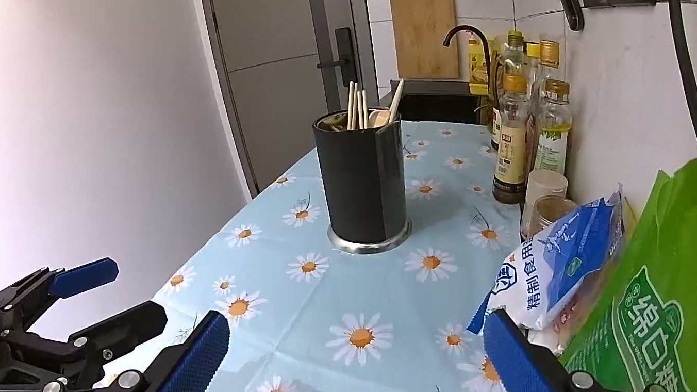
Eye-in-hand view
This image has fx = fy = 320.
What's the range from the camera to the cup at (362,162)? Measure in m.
0.349 meters
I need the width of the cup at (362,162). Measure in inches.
3.9 inches
